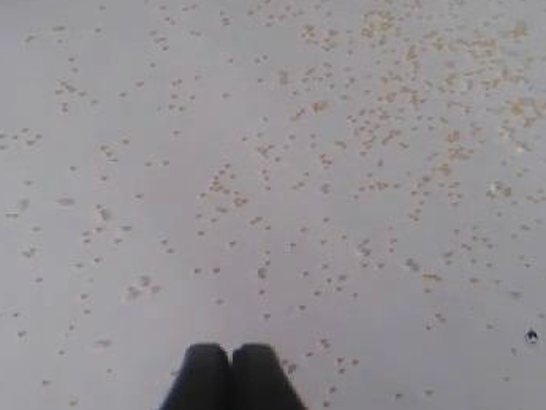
1. From the camera, how far is the surface at (496, 149)? [mm] Just the number.
329
2. Is the surface at (508, 311) at less than 680 mm from the camera?
Yes
3. For the surface at (252, 317) and the surface at (486, 110), which is farther from the camera?
surface at (486, 110)
4. Depth estimate for the surface at (147, 125), please. [mm] Just the number.
305
5. distance from camera to the surface at (393, 130)? [mm] Just the number.
324
6. The surface at (162, 162) — depth? [mm] Just the number.
302
7. What's the spatial distance between the surface at (496, 149) and the surface at (162, 162)? [mm] Just the number.
138
8. Distance between the surface at (393, 130) and the surface at (508, 311) please
[mm] Just the number.
83
